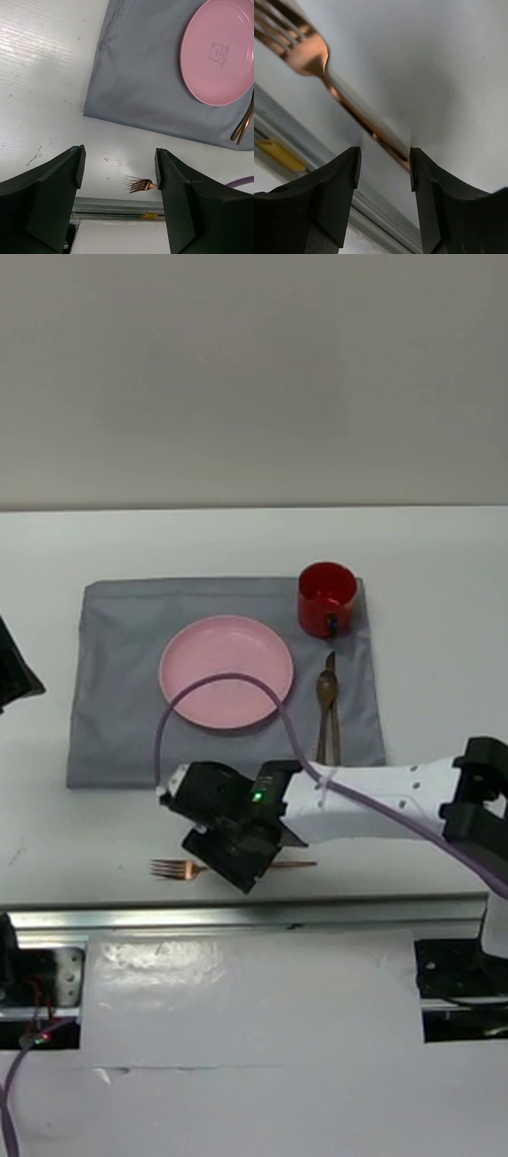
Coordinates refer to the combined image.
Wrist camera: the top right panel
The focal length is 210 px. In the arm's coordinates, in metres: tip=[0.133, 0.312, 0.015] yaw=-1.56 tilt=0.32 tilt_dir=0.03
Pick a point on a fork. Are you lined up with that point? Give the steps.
Fork: at (308, 50)
Going straight down, the gripper lands at: (384, 149)
Error right in the picture ≈ -0.041 m
Error up in the picture ≈ 0.070 m
Picture right, in the arm's axes = (cos(yaw), sin(yaw)) = (cos(-1.56), sin(-1.56)) = (0.011, -1.000)
Picture up, in the arm's axes = (-sin(yaw), cos(yaw)) = (1.000, 0.011)
Move = error right · picture right + error up · picture up = -0.041 · (0.011, -1.000) + 0.070 · (1.000, 0.011) = (0.070, 0.042) m
Target = tip + move = (0.133, 0.312) + (0.070, 0.042) = (0.203, 0.354) m
Length of the move = √(0.070² + 0.042²) = 0.082 m
Lined up (within 0.02 m)? 0.082 ≥ 0.02, so no
